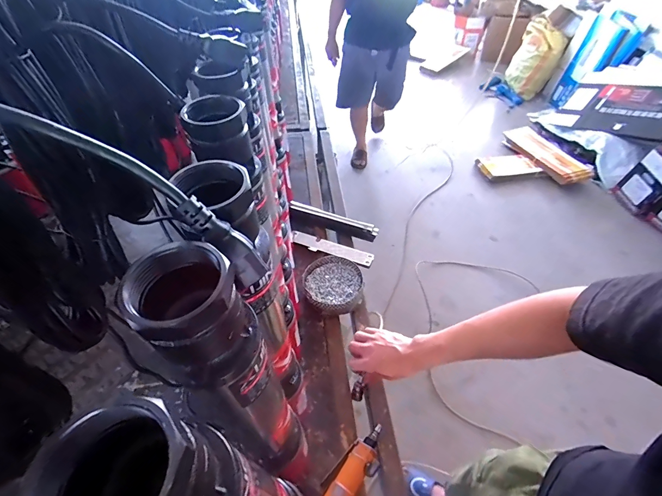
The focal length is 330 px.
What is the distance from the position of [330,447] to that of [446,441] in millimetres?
912

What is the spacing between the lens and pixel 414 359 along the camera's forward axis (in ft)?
1.836

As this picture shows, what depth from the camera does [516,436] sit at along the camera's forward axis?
4.401ft

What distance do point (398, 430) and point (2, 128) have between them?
1405mm

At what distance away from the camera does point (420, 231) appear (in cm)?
223.1

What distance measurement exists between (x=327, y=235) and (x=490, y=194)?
6.130ft

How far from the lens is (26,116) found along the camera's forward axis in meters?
0.149

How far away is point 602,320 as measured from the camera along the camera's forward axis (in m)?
0.290

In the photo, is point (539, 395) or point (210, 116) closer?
point (210, 116)

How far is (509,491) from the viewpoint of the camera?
1.754ft

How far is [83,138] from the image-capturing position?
161mm

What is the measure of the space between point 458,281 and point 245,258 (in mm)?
1820

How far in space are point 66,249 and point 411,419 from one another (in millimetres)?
1319

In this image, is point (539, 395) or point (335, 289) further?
point (539, 395)

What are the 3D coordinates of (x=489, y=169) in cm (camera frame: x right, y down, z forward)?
(121.3, -60.4, 256.2)

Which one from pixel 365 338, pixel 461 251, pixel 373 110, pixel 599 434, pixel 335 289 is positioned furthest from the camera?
pixel 373 110

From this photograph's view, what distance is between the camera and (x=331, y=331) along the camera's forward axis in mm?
735

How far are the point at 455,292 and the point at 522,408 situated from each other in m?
0.623

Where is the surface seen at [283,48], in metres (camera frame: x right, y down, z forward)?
(-0.270, -1.133, 1.891)

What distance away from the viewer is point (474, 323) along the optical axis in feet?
1.645

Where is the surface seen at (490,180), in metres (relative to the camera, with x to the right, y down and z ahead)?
(1.203, -0.506, 2.515)

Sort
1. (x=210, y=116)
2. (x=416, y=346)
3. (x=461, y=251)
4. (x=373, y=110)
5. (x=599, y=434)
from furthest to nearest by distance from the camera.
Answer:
(x=373, y=110) > (x=461, y=251) > (x=599, y=434) > (x=416, y=346) > (x=210, y=116)

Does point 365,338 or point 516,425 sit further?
point 516,425
